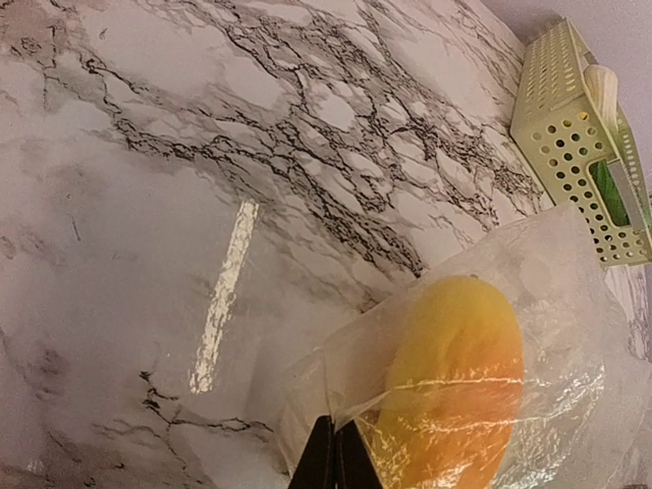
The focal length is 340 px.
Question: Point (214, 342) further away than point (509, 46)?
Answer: No.

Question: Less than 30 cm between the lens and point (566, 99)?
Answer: Yes.

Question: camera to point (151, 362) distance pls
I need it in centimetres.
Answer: 10.1 cm.

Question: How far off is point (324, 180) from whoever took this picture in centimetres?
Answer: 15.2 cm.

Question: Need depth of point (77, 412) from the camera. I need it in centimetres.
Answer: 8.4 cm.

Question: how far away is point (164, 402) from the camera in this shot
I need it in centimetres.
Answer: 10.0 cm.

